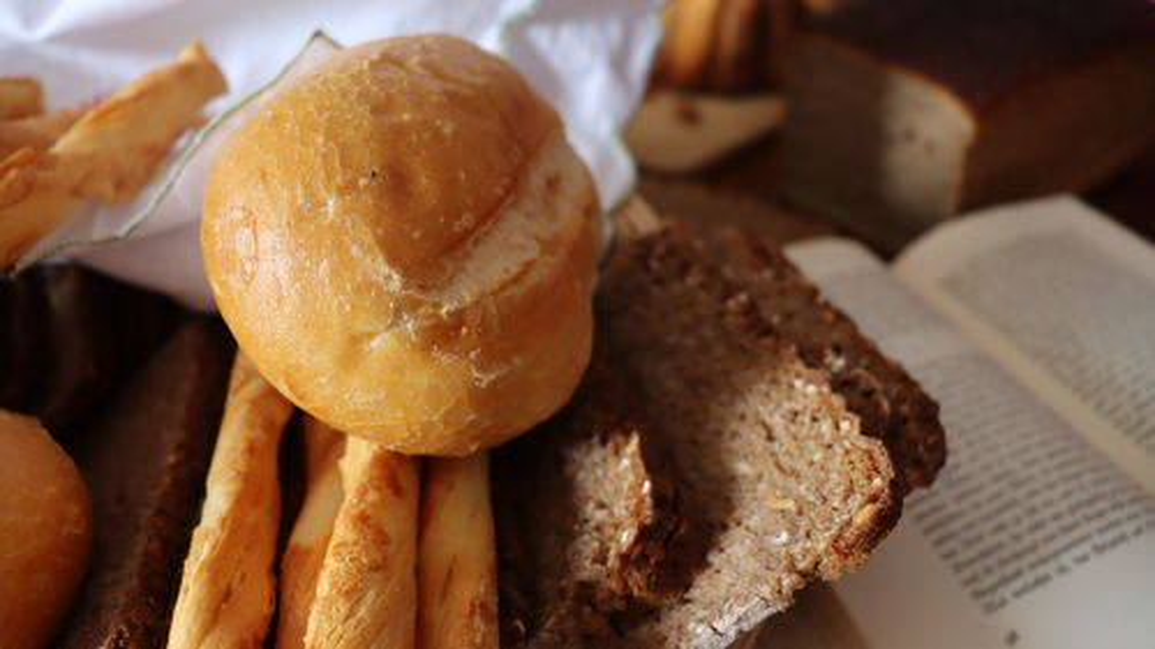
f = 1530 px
depth of the shiny bun crust near column 410, row 248 Around 32.5 cm.
depth of pixel column 483, row 229 Around 33.5 cm.
depth of pixel column 927, row 516 Around 42.3 cm.
